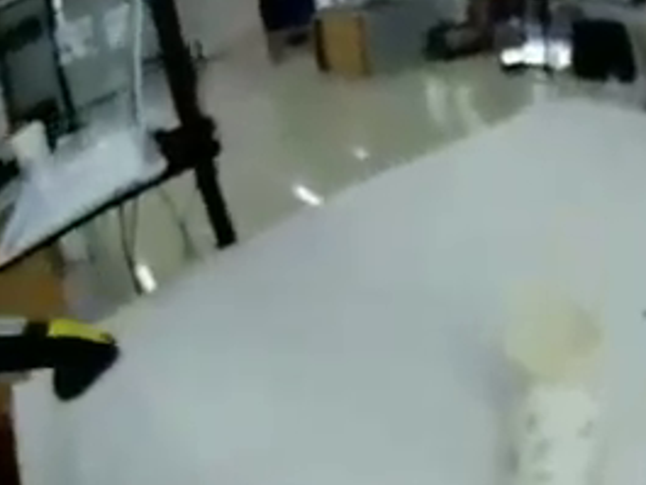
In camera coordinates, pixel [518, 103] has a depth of 385.9 cm.
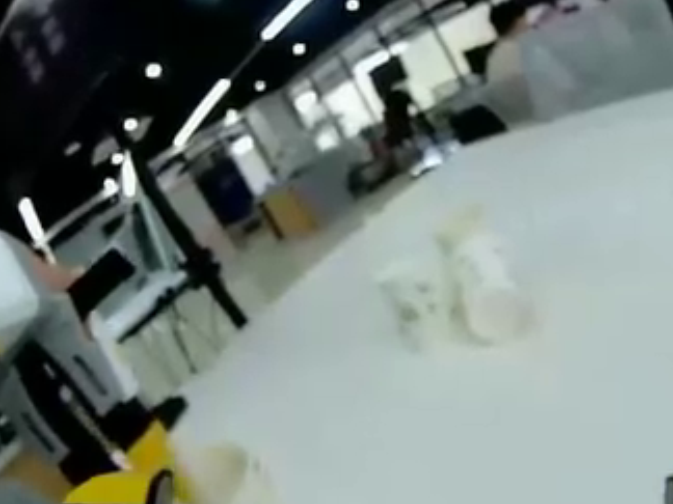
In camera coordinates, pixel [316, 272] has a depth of 87.6 cm.
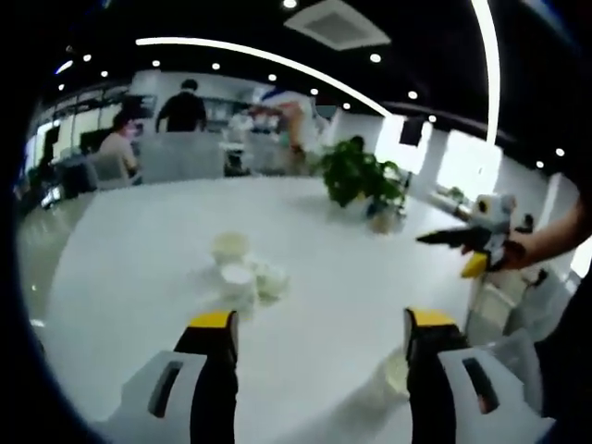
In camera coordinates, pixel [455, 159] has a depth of 397.1 cm.
